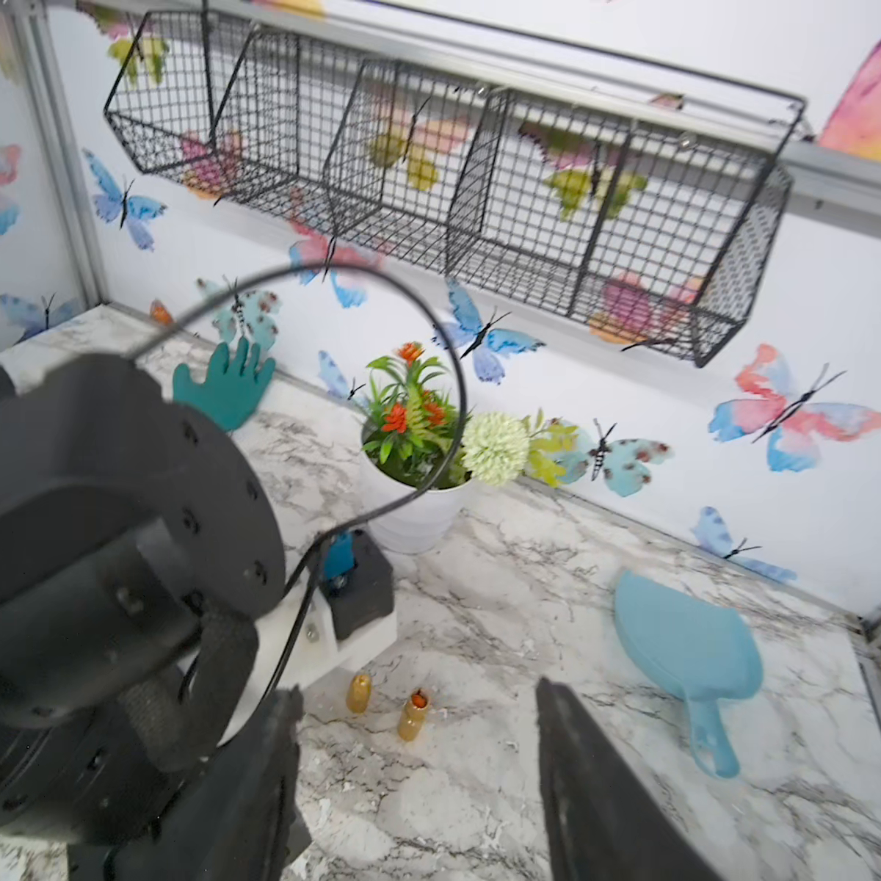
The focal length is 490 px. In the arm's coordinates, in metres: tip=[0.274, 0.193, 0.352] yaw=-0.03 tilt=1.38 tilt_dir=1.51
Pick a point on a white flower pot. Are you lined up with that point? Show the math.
White flower pot: pixel (409, 530)
Spot straight below the gripper: below the picture
Offset right in the picture ≈ 0.044 m
Offset up in the picture ≈ 0.295 m
Picture right, in the arm's axes = (cos(yaw), sin(yaw)) = (cos(-0.03), sin(-0.03)) = (1.000, -0.030)
Picture up, in the arm's axes = (-sin(yaw), cos(yaw)) = (0.030, 1.000)
Move = offset right * picture right + offset up * picture up = 0.044 * (1.000, -0.030) + 0.295 * (0.030, 1.000) = (0.053, 0.294) m
Target = tip + move = (0.274, 0.193) + (0.053, 0.294) = (0.327, 0.487) m
Distance to move = sqrt(0.053^2 + 0.294^2) = 0.299 m
Lined up (within 0.02 m)? 0.299 >= 0.02, so no
